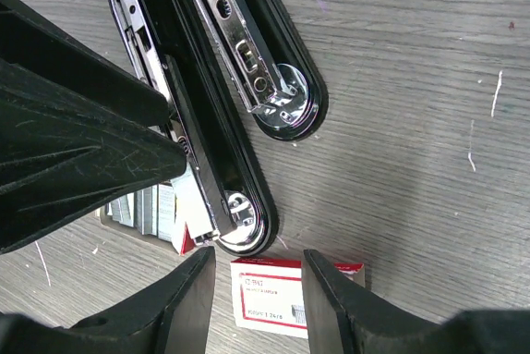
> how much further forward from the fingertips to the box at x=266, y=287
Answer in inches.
0.3 in
